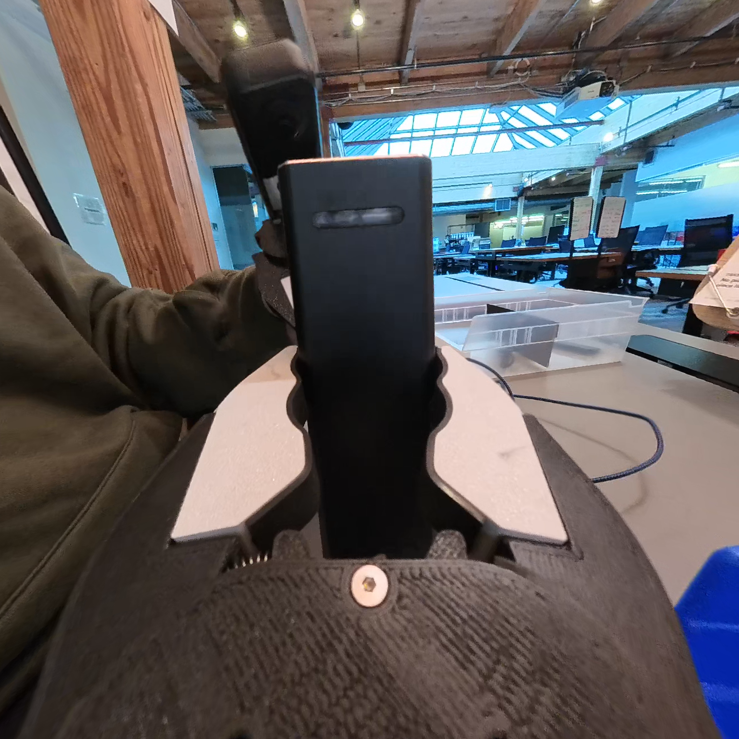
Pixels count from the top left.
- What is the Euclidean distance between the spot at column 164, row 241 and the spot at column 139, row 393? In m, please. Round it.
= 0.63
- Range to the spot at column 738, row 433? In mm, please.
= 306
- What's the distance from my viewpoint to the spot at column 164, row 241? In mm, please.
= 786
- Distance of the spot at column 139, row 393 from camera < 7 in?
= no
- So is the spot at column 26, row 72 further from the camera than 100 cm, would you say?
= yes
